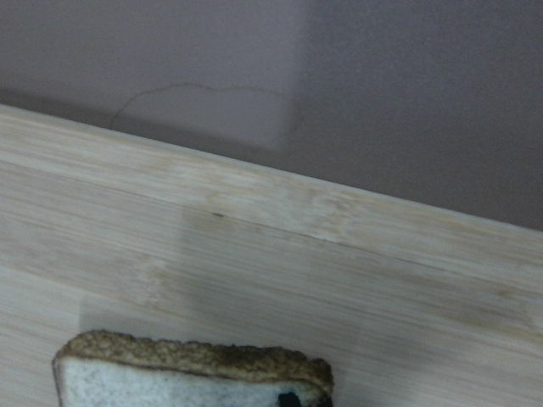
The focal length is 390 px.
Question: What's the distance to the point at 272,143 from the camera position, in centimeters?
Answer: roughly 15.3 centimeters

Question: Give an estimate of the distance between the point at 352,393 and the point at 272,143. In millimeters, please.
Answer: roughly 101 millimeters

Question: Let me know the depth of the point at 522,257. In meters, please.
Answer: roughly 0.130 meters

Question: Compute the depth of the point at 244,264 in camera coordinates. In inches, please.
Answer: roughly 5.8 inches

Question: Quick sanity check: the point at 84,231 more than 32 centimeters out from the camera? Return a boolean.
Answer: false

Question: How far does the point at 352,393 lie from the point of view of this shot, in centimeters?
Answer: roughly 15.1 centimeters

